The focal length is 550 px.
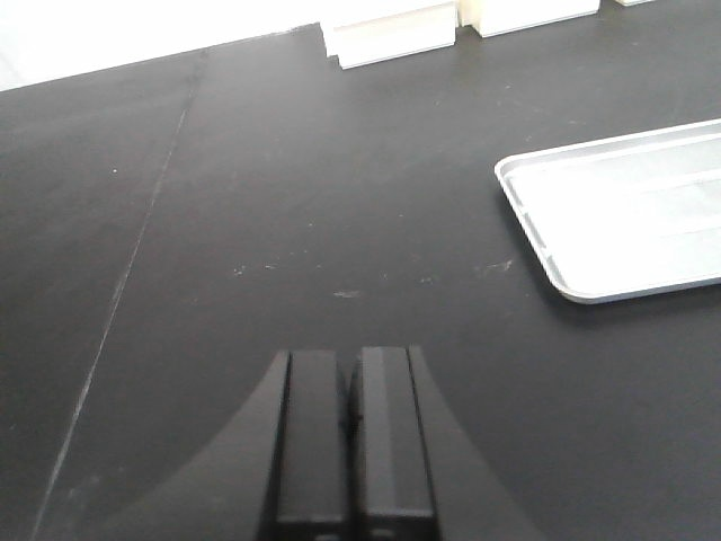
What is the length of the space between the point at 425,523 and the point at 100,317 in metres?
0.333

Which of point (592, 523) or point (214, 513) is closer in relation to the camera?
point (214, 513)

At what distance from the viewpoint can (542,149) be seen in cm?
41.1

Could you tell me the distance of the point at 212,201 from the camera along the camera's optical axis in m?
0.447

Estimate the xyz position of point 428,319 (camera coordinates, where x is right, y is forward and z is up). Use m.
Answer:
(0.042, 0.300, -0.040)

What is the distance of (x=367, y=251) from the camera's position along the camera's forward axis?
35.6 centimetres

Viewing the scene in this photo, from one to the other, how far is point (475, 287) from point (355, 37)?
382mm

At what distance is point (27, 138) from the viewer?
64.4 centimetres

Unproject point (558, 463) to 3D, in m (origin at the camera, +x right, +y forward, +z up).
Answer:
(0.083, 0.226, -0.088)

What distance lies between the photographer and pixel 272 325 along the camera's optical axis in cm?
32.0

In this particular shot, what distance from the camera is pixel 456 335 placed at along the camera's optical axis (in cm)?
28.8

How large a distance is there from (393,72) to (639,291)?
0.383 metres

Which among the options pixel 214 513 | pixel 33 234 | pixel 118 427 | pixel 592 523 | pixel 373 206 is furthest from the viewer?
pixel 33 234

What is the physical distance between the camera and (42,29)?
765 millimetres

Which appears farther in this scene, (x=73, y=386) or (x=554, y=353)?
(x=73, y=386)

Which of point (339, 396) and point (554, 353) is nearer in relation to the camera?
point (339, 396)

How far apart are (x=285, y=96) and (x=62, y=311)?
1.074ft

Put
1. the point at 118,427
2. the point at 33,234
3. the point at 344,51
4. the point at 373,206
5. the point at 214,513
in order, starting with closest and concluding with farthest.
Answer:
1. the point at 214,513
2. the point at 118,427
3. the point at 373,206
4. the point at 33,234
5. the point at 344,51

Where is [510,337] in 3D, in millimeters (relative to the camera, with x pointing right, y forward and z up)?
(80, 280, -46)

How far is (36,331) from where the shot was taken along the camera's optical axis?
35.7 cm

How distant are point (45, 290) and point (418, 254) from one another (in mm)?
263

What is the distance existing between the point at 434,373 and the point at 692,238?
163 millimetres

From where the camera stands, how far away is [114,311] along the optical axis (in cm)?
35.8
